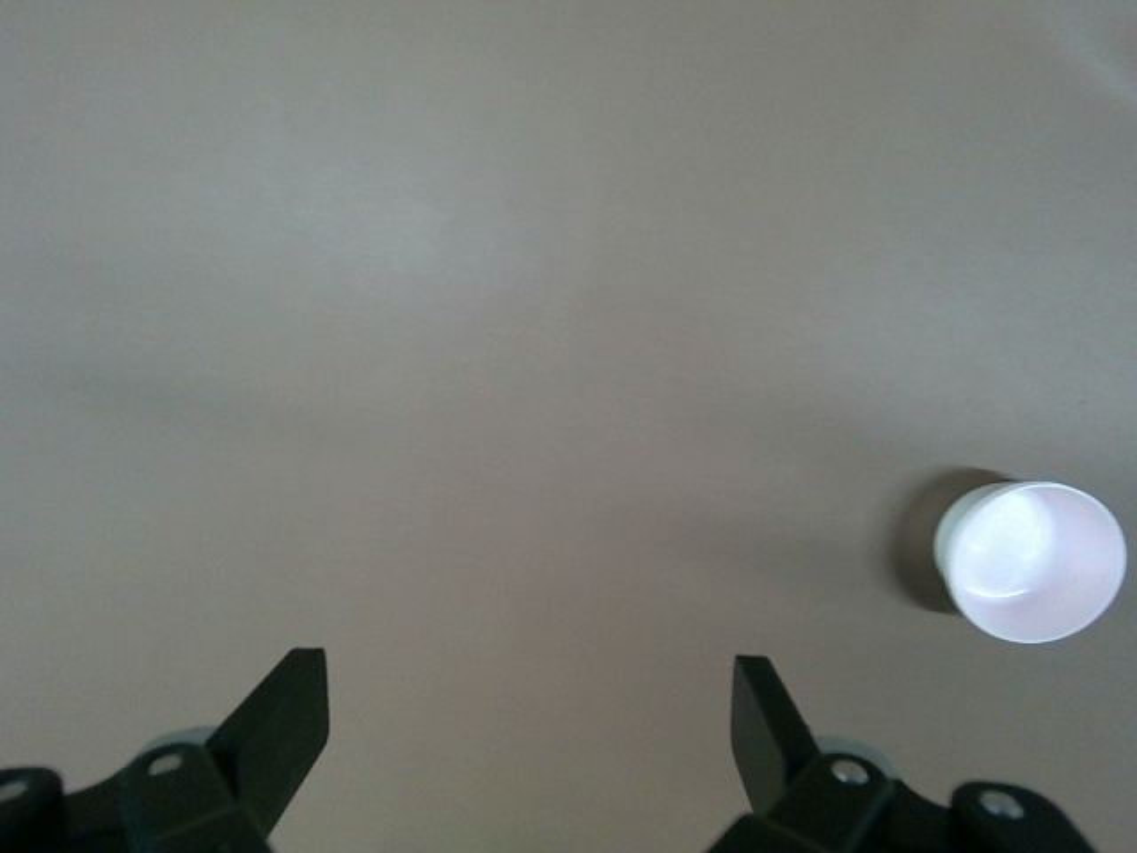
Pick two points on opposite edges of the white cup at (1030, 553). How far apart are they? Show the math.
Actual span ≈ 11.9 cm
Edges: (1030, 482), (1030, 644)
Span in the image = 644 - 482 = 162 px
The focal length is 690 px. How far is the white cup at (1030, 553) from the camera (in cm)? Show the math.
Distance from the camera = focal length · actual span / span in the image = 690 · 11.9 / 162 = 50.7 cm
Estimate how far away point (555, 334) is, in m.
0.531
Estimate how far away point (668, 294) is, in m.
0.521
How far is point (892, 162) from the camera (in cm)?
49.6
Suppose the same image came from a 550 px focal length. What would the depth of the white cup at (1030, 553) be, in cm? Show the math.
Distance from the camera = focal length · actual span / span in the image = 550 · 11.9 / 162 = 40.4 cm
